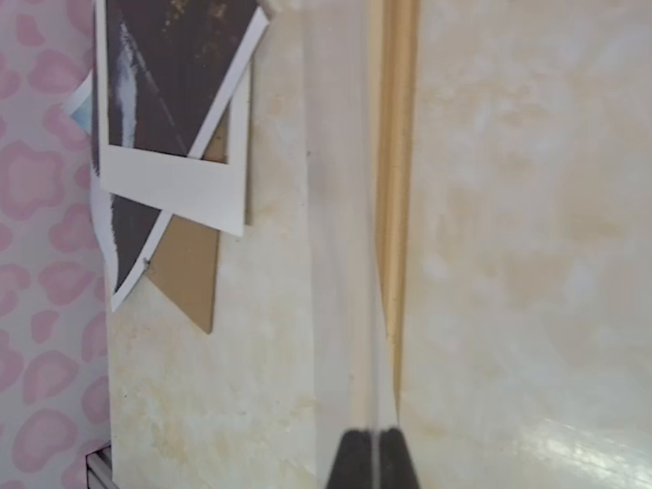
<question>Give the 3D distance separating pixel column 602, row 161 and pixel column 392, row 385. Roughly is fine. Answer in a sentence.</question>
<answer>It comes to 171 mm.</answer>
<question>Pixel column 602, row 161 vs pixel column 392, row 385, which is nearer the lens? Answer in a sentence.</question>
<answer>Pixel column 602, row 161 is closer.</answer>
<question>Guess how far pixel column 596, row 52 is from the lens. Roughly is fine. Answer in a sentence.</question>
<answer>It's roughly 199 mm from the lens.</answer>
